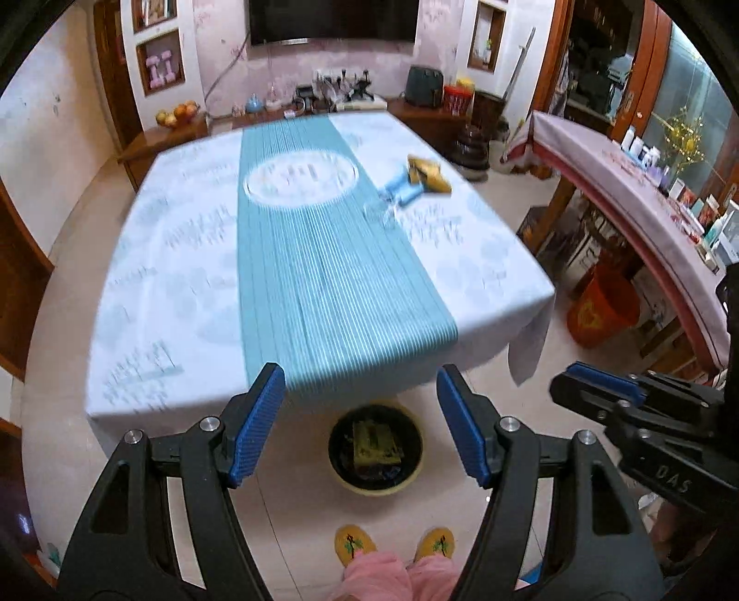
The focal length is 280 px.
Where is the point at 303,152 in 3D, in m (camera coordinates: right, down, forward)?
(-0.133, -0.307, 0.558)

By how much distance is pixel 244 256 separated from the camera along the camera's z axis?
0.370 meters

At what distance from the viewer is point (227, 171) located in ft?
1.666

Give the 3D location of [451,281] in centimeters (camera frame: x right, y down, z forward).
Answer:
(11.5, -1.6, 36.4)

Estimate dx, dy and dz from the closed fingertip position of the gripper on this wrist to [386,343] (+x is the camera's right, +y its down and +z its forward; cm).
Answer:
(2.5, 2.0, 17.6)

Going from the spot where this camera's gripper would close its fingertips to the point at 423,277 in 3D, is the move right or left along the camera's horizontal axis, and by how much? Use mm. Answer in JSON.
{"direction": "right", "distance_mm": 78}

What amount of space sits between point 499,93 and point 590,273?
2158 millimetres

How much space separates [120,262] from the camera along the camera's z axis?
355 mm

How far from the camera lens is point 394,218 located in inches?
17.00

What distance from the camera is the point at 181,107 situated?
1.212m

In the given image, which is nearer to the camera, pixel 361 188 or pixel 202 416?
pixel 202 416

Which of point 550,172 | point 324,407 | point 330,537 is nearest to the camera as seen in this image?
point 324,407

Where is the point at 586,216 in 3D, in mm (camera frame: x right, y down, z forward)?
(1226, -422, 1174)

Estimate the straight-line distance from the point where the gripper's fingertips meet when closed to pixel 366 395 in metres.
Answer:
0.248

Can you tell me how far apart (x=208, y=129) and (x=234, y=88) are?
453mm

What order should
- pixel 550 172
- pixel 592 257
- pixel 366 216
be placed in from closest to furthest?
pixel 366 216, pixel 592 257, pixel 550 172

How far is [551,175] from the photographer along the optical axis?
229.0 cm

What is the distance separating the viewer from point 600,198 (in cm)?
74.6

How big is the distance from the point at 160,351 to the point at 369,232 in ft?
1.080

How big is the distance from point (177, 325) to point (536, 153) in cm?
139.0

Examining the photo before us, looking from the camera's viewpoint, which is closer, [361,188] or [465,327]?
[465,327]

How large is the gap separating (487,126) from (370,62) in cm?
111.4

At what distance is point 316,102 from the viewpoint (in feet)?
5.695

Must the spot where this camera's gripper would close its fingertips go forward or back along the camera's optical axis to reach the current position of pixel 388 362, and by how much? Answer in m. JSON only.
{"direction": "forward", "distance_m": 0.173}

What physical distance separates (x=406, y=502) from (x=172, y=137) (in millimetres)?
2085

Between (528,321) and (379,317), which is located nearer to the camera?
(379,317)

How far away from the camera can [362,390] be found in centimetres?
34.1
